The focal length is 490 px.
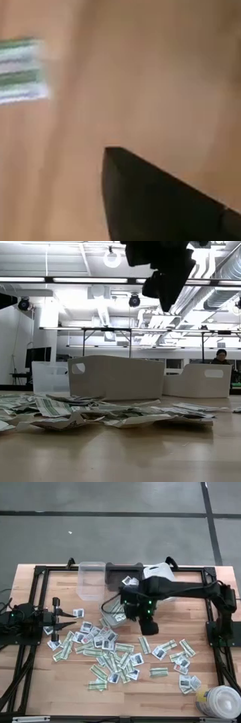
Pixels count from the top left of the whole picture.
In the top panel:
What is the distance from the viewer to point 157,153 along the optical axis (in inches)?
11.32

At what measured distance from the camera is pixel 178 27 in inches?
10.50

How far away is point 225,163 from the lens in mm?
291

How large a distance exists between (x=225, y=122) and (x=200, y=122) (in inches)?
0.49

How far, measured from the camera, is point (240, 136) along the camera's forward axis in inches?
11.30

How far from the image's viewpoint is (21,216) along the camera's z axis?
11.61 inches

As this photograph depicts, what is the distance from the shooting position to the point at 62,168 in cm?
28.7

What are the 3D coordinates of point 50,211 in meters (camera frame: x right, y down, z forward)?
(-0.043, 0.054, 0.295)

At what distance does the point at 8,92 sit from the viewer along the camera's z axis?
0.886 feet

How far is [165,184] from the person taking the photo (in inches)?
3.52

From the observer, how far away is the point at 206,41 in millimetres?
270

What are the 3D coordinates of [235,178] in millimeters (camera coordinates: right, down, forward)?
(61, 31, 295)

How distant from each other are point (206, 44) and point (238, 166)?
71mm

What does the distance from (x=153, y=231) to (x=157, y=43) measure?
19.6 centimetres

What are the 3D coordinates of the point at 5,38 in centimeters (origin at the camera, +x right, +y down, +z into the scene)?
(-6.3, -4.5, 26.2)
